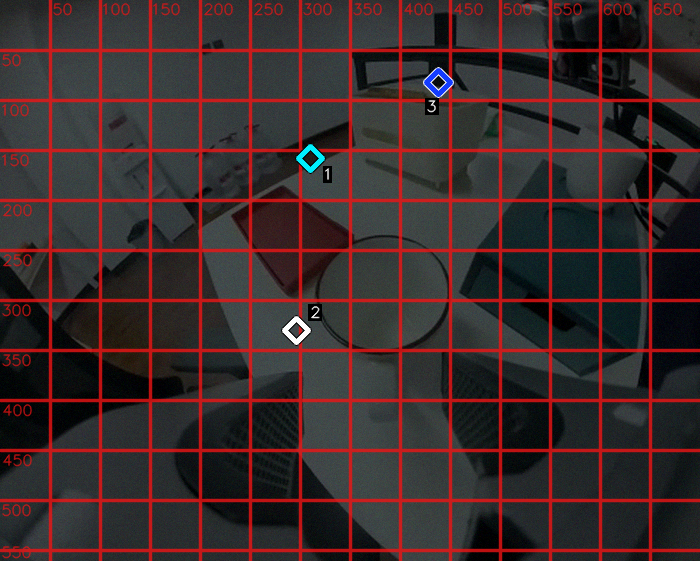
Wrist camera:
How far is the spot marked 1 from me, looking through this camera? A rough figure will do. 2.2 m from the camera.
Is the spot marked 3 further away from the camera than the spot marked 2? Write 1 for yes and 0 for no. 1
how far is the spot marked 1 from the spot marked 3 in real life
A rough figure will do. ~1.5 m
